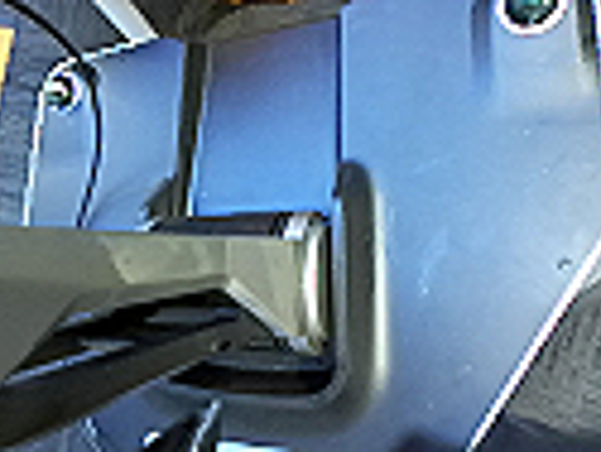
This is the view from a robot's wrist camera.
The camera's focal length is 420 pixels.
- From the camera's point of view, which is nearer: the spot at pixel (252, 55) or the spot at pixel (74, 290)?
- That would be the spot at pixel (74, 290).
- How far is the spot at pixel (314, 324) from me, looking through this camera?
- I'd estimate 33.8cm.
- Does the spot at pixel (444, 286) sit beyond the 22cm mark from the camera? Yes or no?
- yes
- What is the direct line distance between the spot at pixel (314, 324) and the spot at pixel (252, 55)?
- I'd say 34.4cm.
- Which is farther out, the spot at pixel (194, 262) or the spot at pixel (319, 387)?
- Looks like the spot at pixel (319, 387).
